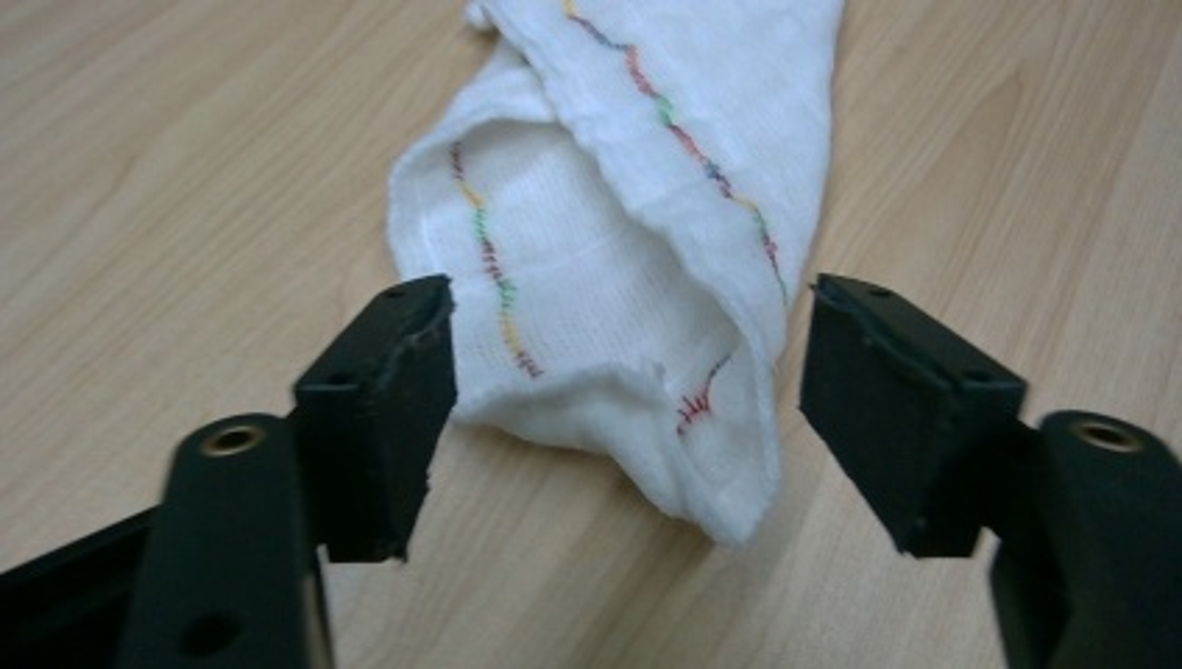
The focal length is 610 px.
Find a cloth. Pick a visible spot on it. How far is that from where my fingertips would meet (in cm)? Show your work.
Where the fingertips would meet: at (617, 308), depth ≈ 10.8 cm
Cloth: at (600, 257), depth ≈ 14.8 cm
Ahead = object depth - fingertip depth = 14.8 - 10.8 = 4.0 cm
Right of the fingertips ≈ -0.2 cm
Down from the fingertips ≈ -1.4 cm
Total distance = √(ahead² + right² + down²) = √(4.0² + (-0.2)² + (-1.4)²) = 4.2 cm
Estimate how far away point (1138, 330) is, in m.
0.16
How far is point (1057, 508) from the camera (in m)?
0.06
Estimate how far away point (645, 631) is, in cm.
13.1
